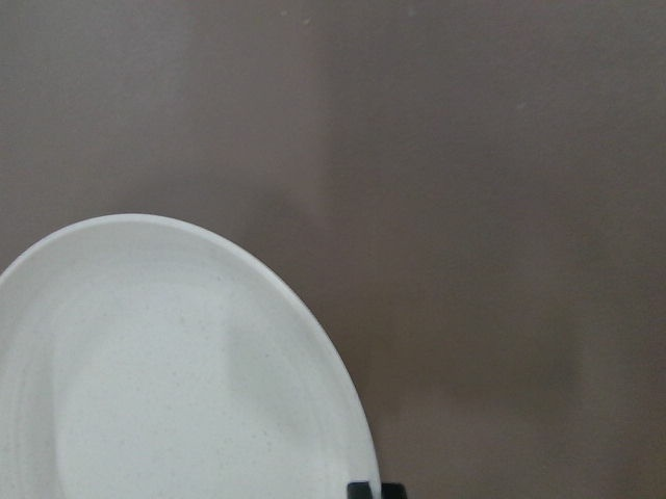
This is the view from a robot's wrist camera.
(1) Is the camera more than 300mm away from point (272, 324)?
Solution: No
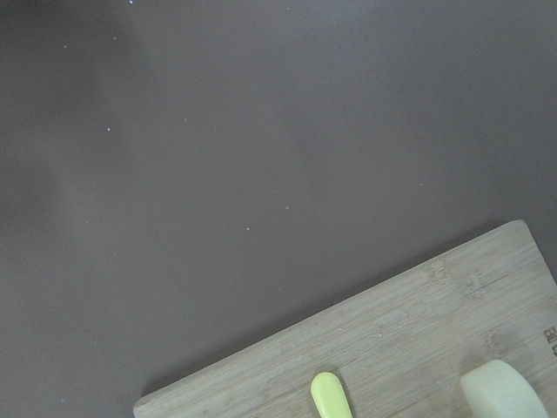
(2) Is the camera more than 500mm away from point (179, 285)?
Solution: No
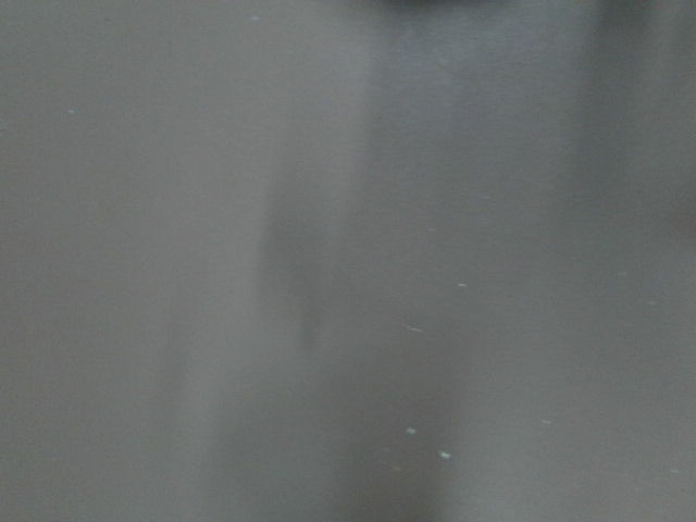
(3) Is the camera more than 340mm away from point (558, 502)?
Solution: No
